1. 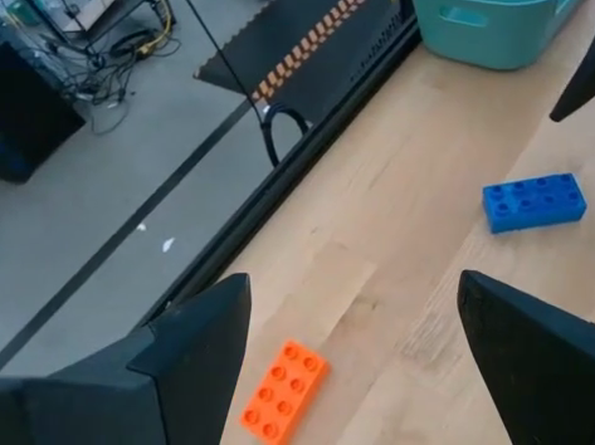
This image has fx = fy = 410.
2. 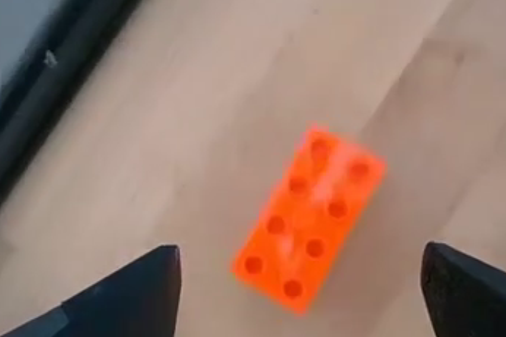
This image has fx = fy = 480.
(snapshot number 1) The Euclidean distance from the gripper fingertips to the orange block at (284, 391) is 18.7 centimetres.
